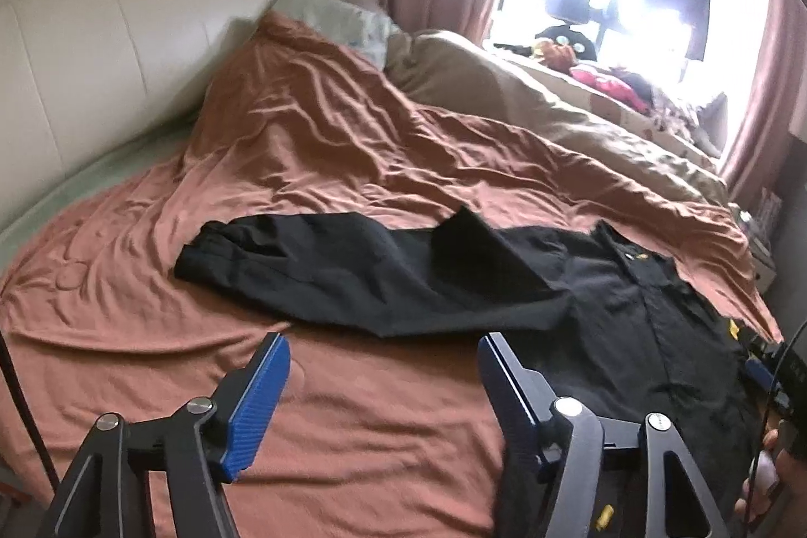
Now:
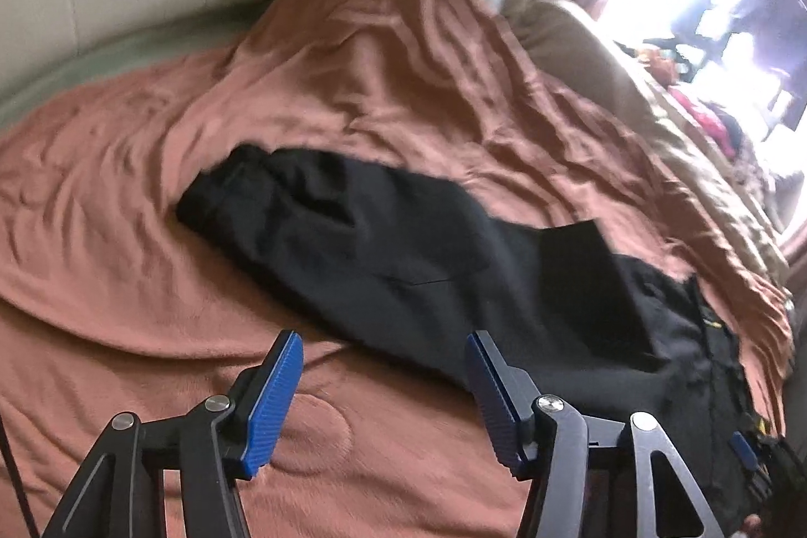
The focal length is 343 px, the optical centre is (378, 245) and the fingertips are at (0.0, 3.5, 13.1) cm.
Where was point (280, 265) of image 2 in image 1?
[244, 287]
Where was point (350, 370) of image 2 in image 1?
[298, 337]
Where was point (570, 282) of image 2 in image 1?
[455, 256]
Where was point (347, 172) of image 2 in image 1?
[276, 225]
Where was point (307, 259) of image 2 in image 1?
[260, 280]
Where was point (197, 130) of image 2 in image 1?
[173, 221]
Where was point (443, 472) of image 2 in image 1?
[371, 388]
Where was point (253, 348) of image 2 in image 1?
[239, 333]
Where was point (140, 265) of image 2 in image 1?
[159, 306]
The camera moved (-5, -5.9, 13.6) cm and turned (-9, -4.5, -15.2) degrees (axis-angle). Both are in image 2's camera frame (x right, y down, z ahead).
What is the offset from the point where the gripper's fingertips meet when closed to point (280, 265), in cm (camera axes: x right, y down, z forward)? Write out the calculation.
Same point in image 1: (244, 287)
Lens distortion: small
Corrected for the turn = (244, 287) rotated by (9, 4.5, 15.2) degrees = (275, 201)
Disparity in y = 201 - 265 = -64 px
Pixels from centre = 201 - 245 = -44 px
Depth = (focal length * move down - pixels from centre * move ahead) / disparity = (343 * (-5.9) - (-44) * 13.6) / (-64) = (-2023.7 - (-598.4)) / (-64) = -1425.3 / (-64) = 22.3 cm
Right of the camera ≈ -6.6 cm
Down from the camera ≈ 1.3 cm
From the fingertips = (right, down, depth) - fingertips = (-6.6, 1.3, 22.3) - (0.0, 3.5, 13.1) = (-6.6, -2.2, 9.2) cm
Between the fingers? no
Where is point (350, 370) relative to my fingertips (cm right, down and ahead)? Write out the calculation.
Same point in image 1: (298, 337)
Lens distortion: small
Corrected for the turn = (298, 337) rotated by (9, 4.5, 15.2) degrees = (314, 261)
Disparity in y = 261 - 370 = -109 px
Pixels from centre = 261 - 245 = 16 px
Depth = (focal length * move down - pixels from centre * move ahead) / disparity = (343 * (-5.9) - 16 * 13.6) / (-109) = (-2023.7 - 217.6) / (-109) = -2241.3 / (-109) = 20.6 cm
Right of the camera ≈ -1.8 cm
Down from the camera ≈ 7.9 cm
From the fingertips = (right, down, depth) - fingertips = (-1.8, 7.9, 20.6) - (0.0, 3.5, 13.1) = (-1.8, 4.4, 7.5) cm
Between the fingers? no
